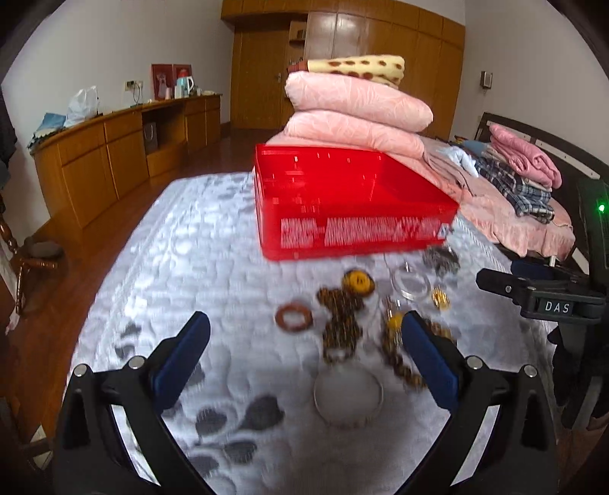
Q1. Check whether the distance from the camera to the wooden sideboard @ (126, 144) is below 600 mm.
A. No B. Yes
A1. A. No

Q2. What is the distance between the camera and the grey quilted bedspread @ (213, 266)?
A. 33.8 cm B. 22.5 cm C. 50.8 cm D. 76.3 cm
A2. B. 22.5 cm

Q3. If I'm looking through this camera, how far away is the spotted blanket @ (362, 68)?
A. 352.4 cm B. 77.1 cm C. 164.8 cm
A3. B. 77.1 cm

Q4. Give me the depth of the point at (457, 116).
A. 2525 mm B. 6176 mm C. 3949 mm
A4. A. 2525 mm

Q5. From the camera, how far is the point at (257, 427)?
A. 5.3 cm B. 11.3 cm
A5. B. 11.3 cm

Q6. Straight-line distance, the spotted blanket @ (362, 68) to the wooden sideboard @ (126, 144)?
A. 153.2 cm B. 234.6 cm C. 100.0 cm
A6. A. 153.2 cm

